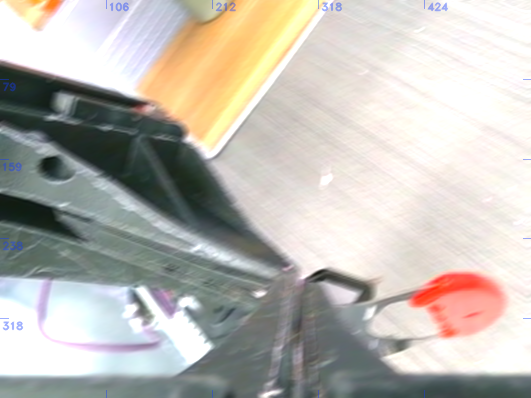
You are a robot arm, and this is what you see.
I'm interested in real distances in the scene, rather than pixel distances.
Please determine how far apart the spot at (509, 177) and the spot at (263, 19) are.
0.370 m
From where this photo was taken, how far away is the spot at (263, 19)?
0.682 m
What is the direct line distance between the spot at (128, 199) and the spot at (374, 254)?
0.369 m
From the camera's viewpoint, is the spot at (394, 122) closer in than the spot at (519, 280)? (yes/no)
No
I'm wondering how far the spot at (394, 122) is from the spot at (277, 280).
0.435 m
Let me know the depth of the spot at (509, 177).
0.463 m
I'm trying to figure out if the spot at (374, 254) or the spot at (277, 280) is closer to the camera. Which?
The spot at (277, 280)
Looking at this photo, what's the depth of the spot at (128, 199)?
0.171 m
